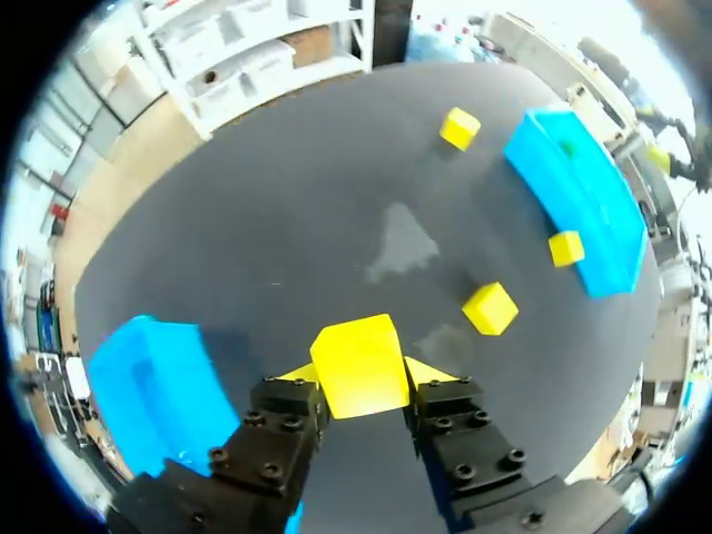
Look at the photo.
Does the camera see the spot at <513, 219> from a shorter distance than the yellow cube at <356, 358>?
no
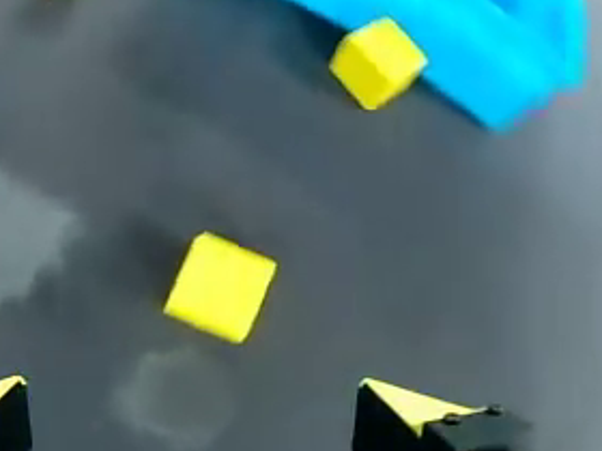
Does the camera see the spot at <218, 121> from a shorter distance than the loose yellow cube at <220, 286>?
no
